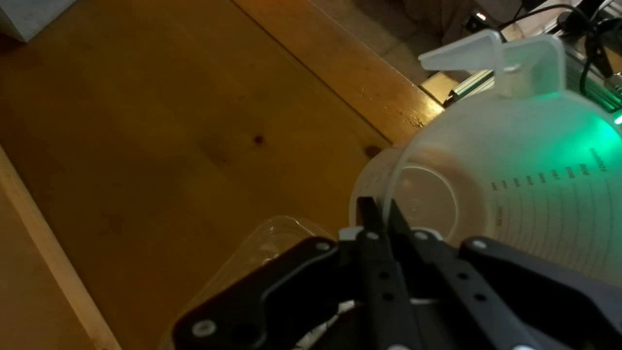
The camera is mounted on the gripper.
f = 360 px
1. Report the depth value at point (482, 199). Answer in a sentence.
The z-distance from the camera to point (482, 199) is 8.9in.
2. Checking: how far is point (79, 180) from my camera right now? Answer in a sentence.
Relative to the camera, point (79, 180) sits at a depth of 14.3in.
3. how far away is point (394, 220) from the camera in this shot
Answer in a sentence.
The estimated depth of point (394, 220) from the camera is 5.7in.
4. What distance separates point (332, 70) from the camera? Answer in a sentence.
Point (332, 70) has a depth from the camera of 17.0in.
5. What's the depth to point (589, 151)? Answer in a sentence.
Relative to the camera, point (589, 151) sits at a depth of 7.0in.
